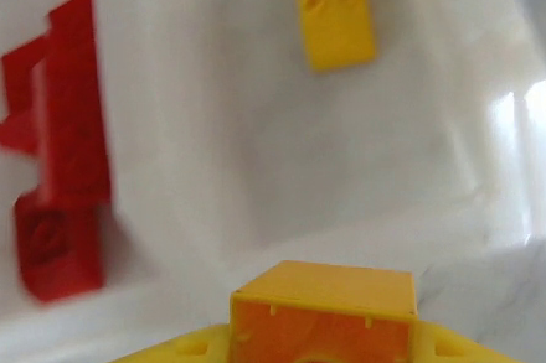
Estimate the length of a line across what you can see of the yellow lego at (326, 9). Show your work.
Real span ≈ 3.1 cm
Edges: (300, 14), (367, 3)
Span in the image = √((367 - 300)² + (14 - 3)²) = 68 px
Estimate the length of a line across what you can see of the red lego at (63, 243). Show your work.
Real span ≈ 3.7 cm
Edges: (18, 249), (98, 240)
Span in the image = √((98 - 18)² + (249 - 240)²) = 81 px
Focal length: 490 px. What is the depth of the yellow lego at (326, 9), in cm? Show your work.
Distance = focal length · real span / span in the image = 490 · 3.1 / 68 = 22.3 cm
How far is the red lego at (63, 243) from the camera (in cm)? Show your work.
Distance = focal length · real span / span in the image = 490 · 3.7 / 81 = 22.4 cm
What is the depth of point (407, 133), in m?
0.223
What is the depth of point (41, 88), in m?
0.214
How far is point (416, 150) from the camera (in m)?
0.221
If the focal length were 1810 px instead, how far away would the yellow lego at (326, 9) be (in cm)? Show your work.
Distance = focal length · real span / span in the image = 1810 · 3.1 / 68 = 82.5 cm
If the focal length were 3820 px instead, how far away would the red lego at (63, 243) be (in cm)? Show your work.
Distance = focal length · real span / span in the image = 3820 · 3.7 / 81 = 174.5 cm
